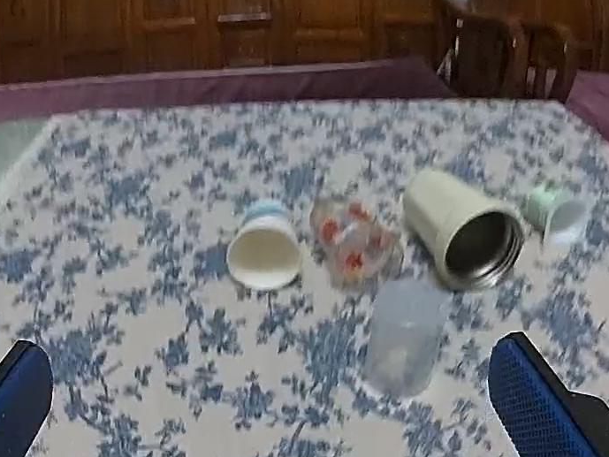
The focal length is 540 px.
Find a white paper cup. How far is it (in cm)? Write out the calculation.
Position in the image: (265, 256)
Opposite edges: (229, 244), (299, 244)
Size in pixels = 299 - 229 = 70 px
Real size: about 6.7 cm
Distance from the camera = focal length * real size / size in pixels = 540 * 6.7 / 70 = 51.7 cm
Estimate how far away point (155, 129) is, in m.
0.891
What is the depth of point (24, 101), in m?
1.398
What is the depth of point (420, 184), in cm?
58.6
